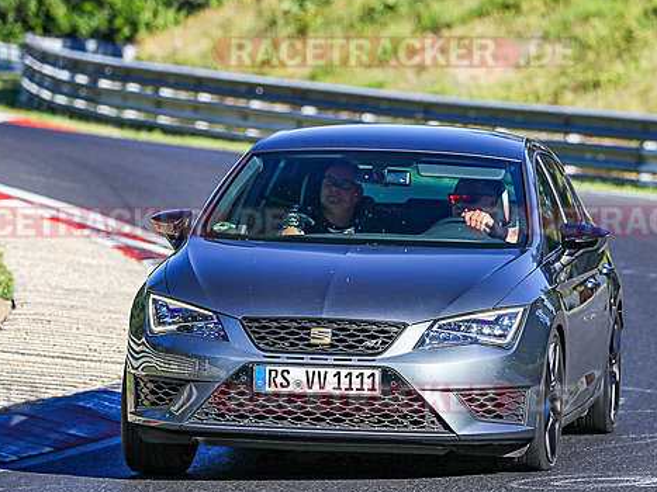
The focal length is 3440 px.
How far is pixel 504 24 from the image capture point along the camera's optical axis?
7208 centimetres

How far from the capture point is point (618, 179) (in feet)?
160

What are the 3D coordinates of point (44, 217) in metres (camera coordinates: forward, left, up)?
(33.46, 2.76, 0.28)

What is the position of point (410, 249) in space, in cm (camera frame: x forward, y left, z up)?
(1629, -39, -2)

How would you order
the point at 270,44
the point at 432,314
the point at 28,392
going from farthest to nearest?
1. the point at 270,44
2. the point at 28,392
3. the point at 432,314

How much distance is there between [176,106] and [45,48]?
6.69m

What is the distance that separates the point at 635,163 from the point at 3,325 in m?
25.8

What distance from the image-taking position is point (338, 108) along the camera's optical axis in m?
54.2

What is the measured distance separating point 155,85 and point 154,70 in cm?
81

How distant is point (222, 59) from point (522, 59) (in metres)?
10.7

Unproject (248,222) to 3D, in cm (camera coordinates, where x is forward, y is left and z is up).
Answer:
(1726, 40, 12)

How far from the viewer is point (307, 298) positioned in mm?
14949

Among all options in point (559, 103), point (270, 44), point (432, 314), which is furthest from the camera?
point (270, 44)

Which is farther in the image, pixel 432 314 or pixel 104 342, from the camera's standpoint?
pixel 104 342

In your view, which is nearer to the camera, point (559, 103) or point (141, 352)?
point (141, 352)

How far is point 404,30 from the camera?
74746mm

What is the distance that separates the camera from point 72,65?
60.9 metres

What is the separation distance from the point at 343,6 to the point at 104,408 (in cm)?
6077

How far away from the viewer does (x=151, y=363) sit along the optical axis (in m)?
15.2

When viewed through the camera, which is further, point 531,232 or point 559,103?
point 559,103

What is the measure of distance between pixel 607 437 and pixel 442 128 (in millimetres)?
1968

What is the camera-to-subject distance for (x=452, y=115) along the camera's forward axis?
51.9 metres

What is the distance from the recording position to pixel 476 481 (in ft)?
51.8
